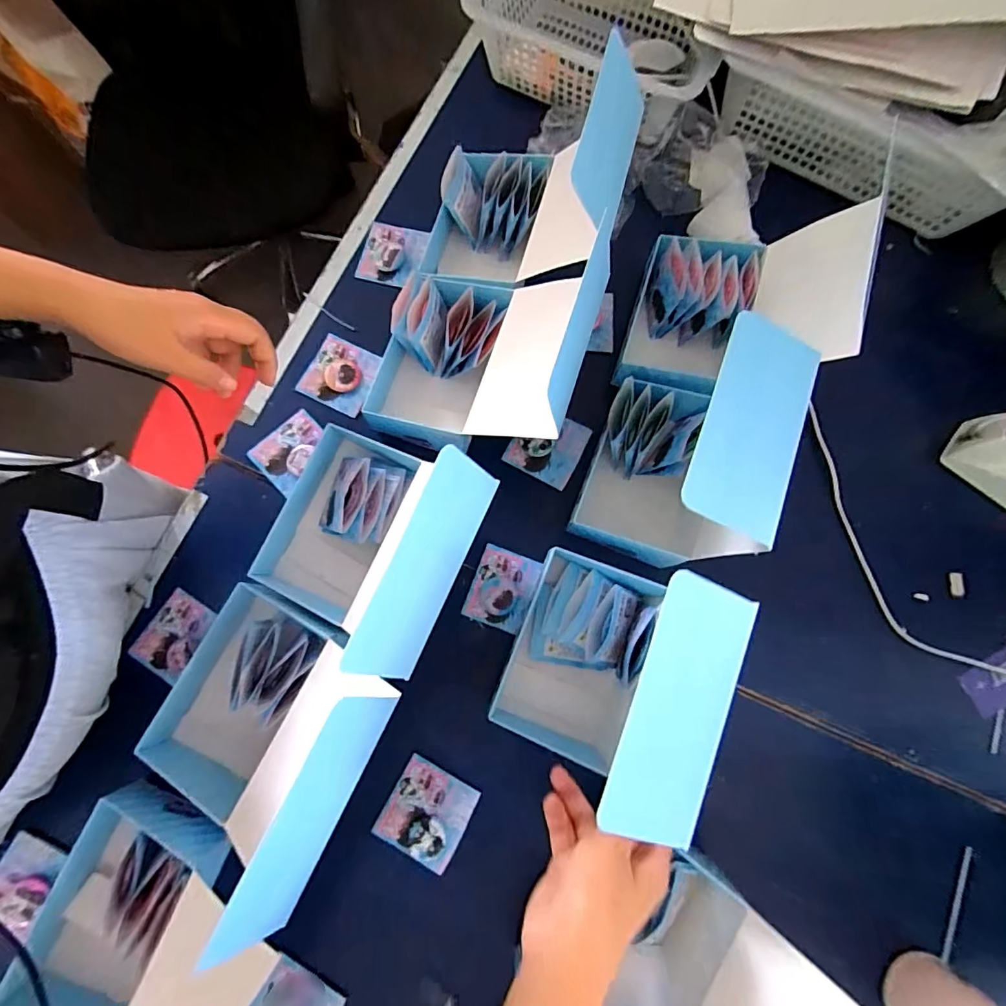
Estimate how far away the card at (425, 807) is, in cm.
41.4
